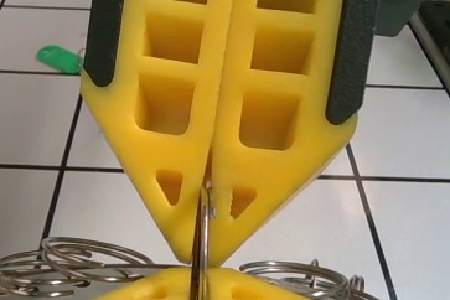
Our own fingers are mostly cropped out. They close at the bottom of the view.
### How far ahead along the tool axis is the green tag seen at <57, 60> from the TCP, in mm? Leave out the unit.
317

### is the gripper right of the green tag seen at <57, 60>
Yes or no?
yes

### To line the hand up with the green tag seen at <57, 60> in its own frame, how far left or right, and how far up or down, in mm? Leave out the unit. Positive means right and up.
-117, -71

